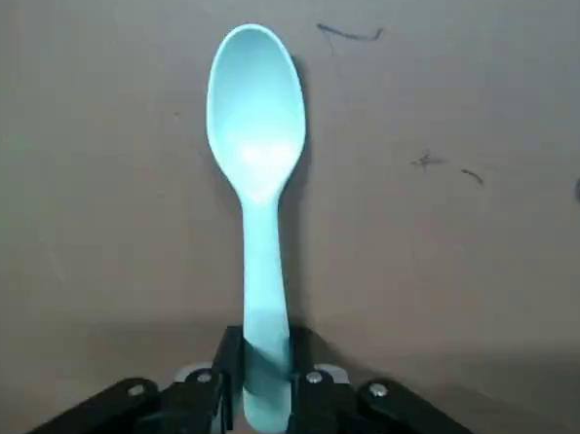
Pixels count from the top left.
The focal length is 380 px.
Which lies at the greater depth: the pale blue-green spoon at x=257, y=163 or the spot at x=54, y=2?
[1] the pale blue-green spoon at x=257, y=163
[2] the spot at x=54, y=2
[2]
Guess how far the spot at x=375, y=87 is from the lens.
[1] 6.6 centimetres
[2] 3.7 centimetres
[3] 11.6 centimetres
[3]
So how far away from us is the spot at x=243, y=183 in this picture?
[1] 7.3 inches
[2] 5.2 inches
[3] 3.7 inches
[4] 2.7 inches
[2]
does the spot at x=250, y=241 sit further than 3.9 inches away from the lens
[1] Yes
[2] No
[1]
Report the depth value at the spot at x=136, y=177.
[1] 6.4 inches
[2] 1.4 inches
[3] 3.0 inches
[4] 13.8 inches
[1]
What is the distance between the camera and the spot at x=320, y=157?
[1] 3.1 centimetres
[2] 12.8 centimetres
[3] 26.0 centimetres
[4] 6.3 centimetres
[2]
